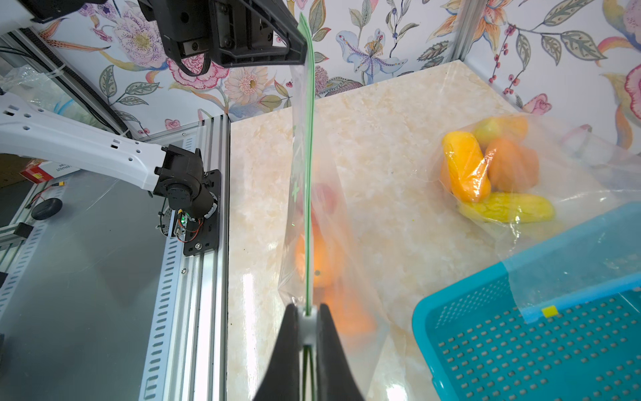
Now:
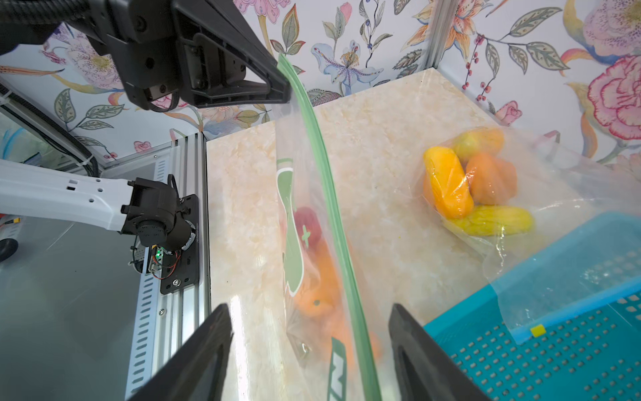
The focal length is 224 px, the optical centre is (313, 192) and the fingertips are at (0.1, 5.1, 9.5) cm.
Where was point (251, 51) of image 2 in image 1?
[274, 11]
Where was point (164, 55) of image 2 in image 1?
[197, 12]
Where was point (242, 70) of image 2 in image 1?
[269, 40]
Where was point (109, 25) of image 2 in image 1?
out of view
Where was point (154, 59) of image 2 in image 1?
[188, 15]
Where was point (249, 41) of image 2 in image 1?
[274, 1]
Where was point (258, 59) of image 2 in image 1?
[279, 18]
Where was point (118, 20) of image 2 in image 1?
out of view
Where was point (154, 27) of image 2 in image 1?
out of view
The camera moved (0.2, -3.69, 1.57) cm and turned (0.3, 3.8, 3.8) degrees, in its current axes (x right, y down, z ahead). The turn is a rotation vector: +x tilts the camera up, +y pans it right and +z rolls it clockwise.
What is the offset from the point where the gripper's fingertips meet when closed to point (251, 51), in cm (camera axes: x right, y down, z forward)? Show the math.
In image 1: (274, 11)
Lens distortion: small, but non-square pixels can throw off triangulation
Depth by eye ≈ 13.8 cm
Right of the camera ≈ -3.8 cm
Down from the camera ≈ -8.0 cm
From the fingertips = (right, down, depth) - fingertips = (-3.8, -8.0, 13.8) - (0.1, 5.1, 9.5) = (-3.9, -13.1, 4.3) cm
Would closing now pinch that exact spot? no
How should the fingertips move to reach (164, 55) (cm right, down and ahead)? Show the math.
In image 1: (197, 12)
Lens distortion: small, but non-square pixels can throw off triangulation
Depth by eye ≈ 14.4 cm
Right of the camera ≈ -9.6 cm
Down from the camera ≈ -8.2 cm
From the fingertips = (right, down, depth) - fingertips = (-9.6, -8.2, 14.4) - (0.1, 5.1, 9.5) = (-9.7, -13.3, 4.9) cm
Would closing now pinch that exact spot? no
